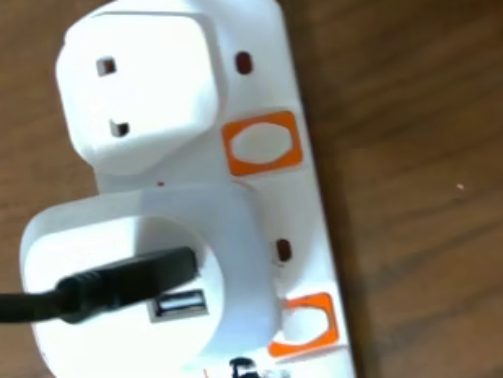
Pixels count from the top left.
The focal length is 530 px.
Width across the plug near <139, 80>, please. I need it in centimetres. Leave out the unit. 4.7
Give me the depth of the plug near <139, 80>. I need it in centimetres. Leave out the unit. 15.3
